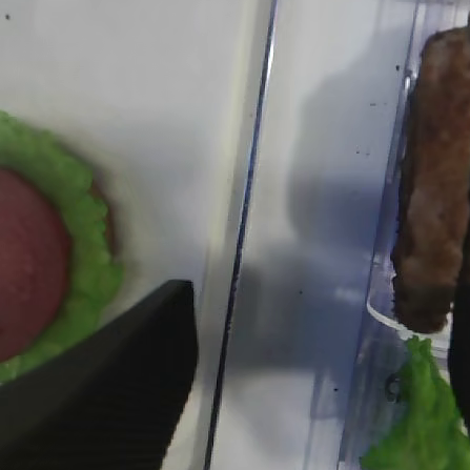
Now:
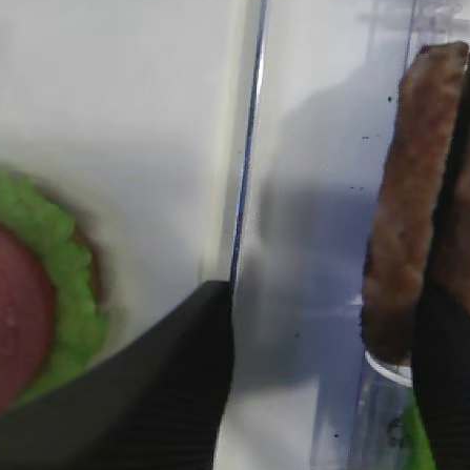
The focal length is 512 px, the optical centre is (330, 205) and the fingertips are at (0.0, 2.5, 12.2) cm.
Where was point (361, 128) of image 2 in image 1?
[369, 98]
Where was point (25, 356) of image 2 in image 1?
[42, 303]
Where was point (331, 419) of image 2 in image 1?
[332, 375]
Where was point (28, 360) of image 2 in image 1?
[45, 306]
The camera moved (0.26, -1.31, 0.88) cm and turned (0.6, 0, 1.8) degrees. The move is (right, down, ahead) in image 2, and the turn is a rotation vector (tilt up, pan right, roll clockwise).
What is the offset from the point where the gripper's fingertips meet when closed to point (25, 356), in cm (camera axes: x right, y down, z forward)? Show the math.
In image 1: (42, 303)
Lens distortion: small
With the camera's turn undone = (42, 303) rotated by (-0.6, 0, -1.8) degrees = (45, 318)
Shift in y = 318 - 356 = -38 px
Pixels from centre = 318 - 205 = 113 px
Depth = (focal length * move down - pixels from centre * move ahead) / shift = (512 * (-1.31) - 113 * 0.88) / (-38) = (-670.72 - 99.44) / (-38) = -770.16 / (-38) = 20.3 cm
Right of the camera = (x - centre x) * depth / focal length = (25 - 330) * 20.3 / 512 = -12.1 cm
Down from the camera = (y - centre y) * depth / focal length = (356 - 205) * 20.3 / 512 = 6.0 cm
Offset = (right, down, depth) - fingertips = (-12.1, 6.0, 20.3) - (0.0, 2.5, 12.2) = (-12.1, 3.5, 8.1) cm
Would the fingertips close on that exact spot? no
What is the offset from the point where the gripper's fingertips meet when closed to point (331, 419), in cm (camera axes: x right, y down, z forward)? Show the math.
In image 1: (332, 375)
Lens distortion: small
With the camera's turn undone = (332, 375) rotated by (-0.6, 0, -1.8) degrees = (337, 381)
Shift in y = 381 - 419 = -38 px
Pixels from centre = 381 - 205 = 176 px
Depth = (focal length * move down - pixels from centre * move ahead) / shift = (512 * (-1.31) - 176 * 0.88) / (-38) = (-670.72 - 154.88) / (-38) = -825.6 / (-38) = 21.7 cm
Right of the camera = (x - centre x) * depth / focal length = (331 - 330) * 21.7 / 512 = 0.0 cm
Down from the camera = (y - centre y) * depth / focal length = (419 - 205) * 21.7 / 512 = 9.1 cm
Offset = (right, down, depth) - fingertips = (0.0, 9.1, 21.7) - (0.0, 2.5, 12.2) = (0.0, 6.6, 9.5) cm
Would the fingertips close on that exact spot? no
